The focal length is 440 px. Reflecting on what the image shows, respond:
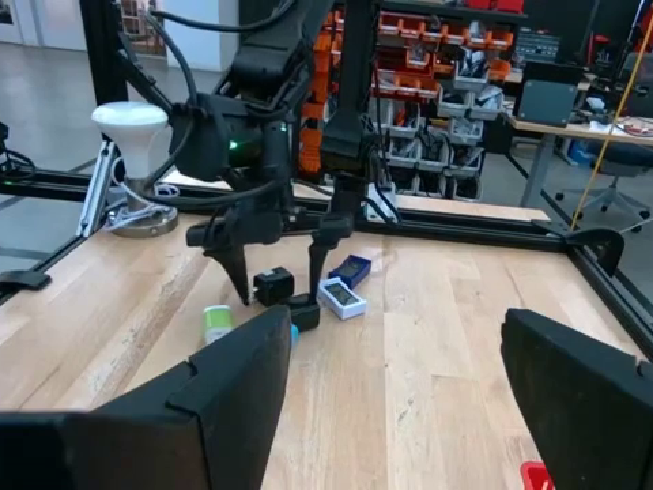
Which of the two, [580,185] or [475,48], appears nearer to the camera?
[475,48]

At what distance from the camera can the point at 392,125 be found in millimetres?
2240

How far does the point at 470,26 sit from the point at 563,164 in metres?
2.32

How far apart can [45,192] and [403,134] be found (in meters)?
1.77

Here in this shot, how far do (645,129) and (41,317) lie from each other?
8.687ft

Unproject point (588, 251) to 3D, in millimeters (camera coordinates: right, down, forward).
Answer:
(414, 10, 670)

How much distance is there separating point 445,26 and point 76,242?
1.95 m

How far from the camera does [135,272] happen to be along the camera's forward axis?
0.57 meters

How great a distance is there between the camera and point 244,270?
1.658 ft

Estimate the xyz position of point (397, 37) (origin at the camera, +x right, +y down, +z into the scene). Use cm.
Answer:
(34.7, -100.0, 210.5)

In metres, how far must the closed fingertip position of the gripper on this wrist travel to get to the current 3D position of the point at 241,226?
0.33

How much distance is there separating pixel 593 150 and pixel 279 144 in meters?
3.65

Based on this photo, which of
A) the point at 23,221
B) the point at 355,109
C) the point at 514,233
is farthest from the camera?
the point at 23,221

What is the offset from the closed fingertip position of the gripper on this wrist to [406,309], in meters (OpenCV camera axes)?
(0.081, 0.060, 0.427)

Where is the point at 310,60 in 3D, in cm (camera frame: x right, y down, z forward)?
(-1.5, -18.9, 45.4)

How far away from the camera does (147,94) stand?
2.122ft

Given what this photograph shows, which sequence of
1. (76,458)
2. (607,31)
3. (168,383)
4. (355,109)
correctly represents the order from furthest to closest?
(607,31)
(355,109)
(168,383)
(76,458)

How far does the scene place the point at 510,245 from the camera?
70.0 centimetres

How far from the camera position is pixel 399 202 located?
0.81 meters

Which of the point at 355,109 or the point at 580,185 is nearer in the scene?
the point at 355,109

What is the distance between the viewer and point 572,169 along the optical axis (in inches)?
145.18

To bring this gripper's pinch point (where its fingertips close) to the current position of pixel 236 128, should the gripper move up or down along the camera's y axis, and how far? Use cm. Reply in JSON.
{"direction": "up", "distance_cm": 12.5}

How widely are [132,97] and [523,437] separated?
674mm

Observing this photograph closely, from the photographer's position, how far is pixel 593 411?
0.07 m

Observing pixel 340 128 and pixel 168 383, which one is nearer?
pixel 168 383

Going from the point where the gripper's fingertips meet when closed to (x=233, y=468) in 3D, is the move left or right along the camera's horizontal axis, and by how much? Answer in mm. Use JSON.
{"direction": "left", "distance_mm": 32}

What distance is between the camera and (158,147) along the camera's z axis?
643 mm
